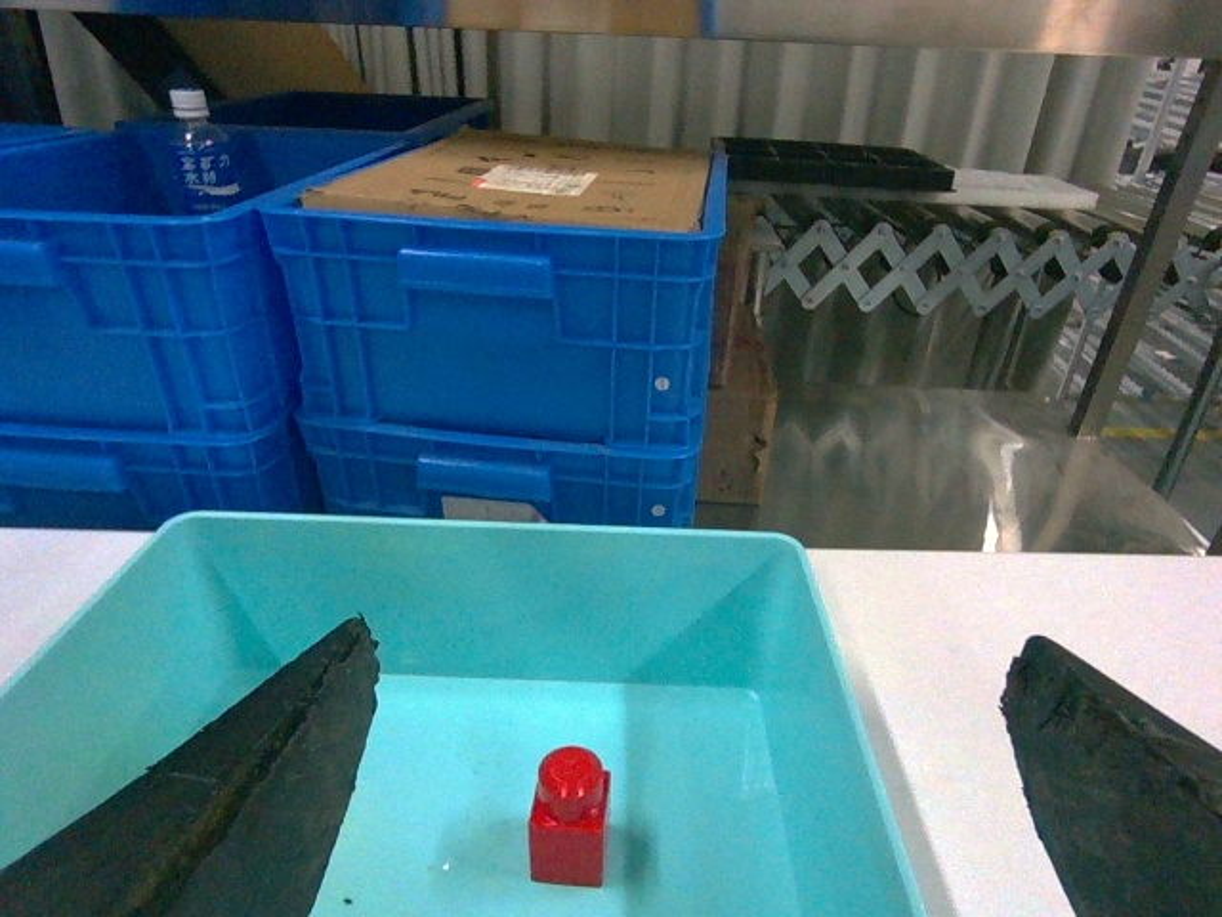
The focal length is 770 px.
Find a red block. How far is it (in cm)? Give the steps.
Position in the image: (568, 818)
Opposite edges: (532, 813), (606, 818)
Size in pixels = sqrt((606 - 532)^2 + (818 - 813)^2) = 74 px
True size ≈ 3.0 cm
Depth = focal length * true size / size in pixels = 770 * 3.0 / 74 = 31.2 cm
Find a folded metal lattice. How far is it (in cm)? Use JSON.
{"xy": [917, 258], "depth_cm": 140.6}
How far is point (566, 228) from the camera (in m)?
0.499
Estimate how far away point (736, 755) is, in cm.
38.5
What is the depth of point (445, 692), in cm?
41.4
